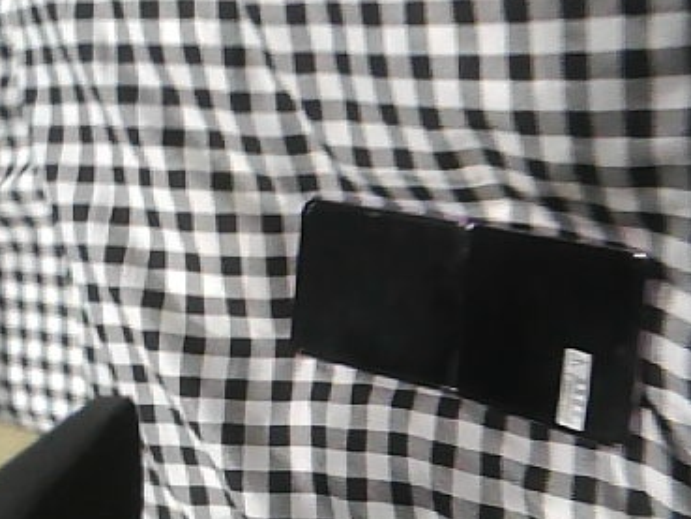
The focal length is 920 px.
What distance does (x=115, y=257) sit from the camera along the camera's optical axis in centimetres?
45.3

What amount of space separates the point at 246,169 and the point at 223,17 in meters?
0.068

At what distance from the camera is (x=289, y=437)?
0.420 meters

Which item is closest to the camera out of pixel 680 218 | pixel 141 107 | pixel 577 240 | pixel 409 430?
pixel 680 218

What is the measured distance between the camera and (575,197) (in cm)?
32.8

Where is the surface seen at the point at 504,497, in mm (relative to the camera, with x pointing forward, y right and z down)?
(366, 63, 94)

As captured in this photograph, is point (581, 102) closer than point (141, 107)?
Yes

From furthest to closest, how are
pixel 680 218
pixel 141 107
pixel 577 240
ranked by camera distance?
pixel 141 107
pixel 577 240
pixel 680 218

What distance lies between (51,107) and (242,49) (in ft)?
0.410

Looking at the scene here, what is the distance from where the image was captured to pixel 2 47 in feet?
2.062

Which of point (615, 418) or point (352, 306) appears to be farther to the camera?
point (352, 306)

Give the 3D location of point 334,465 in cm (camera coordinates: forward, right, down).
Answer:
(40.6, -0.4, 8.9)

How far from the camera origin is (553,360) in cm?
35.1

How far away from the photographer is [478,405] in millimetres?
377

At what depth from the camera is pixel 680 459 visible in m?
0.326

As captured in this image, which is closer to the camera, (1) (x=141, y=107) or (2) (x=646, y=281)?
(2) (x=646, y=281)

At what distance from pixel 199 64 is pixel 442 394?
183 millimetres

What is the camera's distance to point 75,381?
643 mm

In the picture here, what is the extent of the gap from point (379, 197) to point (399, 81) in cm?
6.1

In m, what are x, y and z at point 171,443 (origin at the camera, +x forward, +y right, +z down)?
(0.453, -0.082, 0.087)

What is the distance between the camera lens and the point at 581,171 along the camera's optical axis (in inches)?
12.44

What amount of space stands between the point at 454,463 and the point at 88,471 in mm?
290

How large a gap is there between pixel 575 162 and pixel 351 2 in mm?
113
